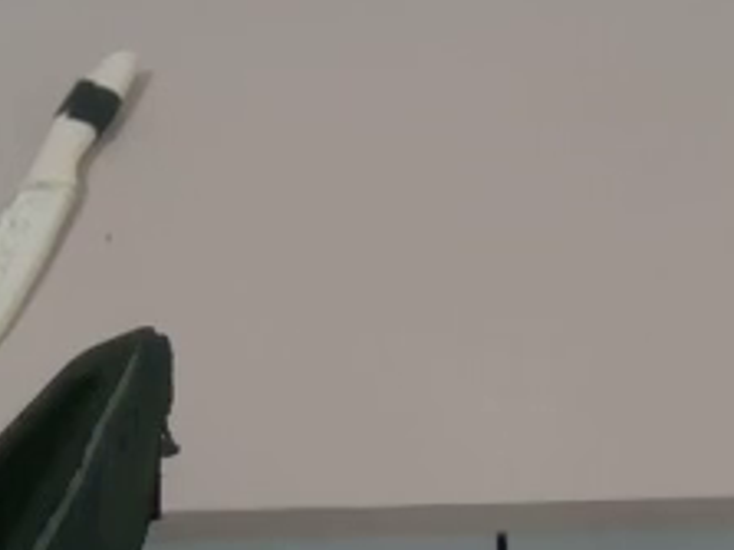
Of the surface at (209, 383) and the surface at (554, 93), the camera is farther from the surface at (554, 93).
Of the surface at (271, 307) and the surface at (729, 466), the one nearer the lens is the surface at (729, 466).
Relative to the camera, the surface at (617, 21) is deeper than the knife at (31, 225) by 3.8 inches.
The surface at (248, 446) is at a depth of 15.7 inches.
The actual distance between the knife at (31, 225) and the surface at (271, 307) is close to 4.4 inches.
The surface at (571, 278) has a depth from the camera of 17.5 inches.
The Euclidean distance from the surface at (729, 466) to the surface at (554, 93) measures 9.0 inches.
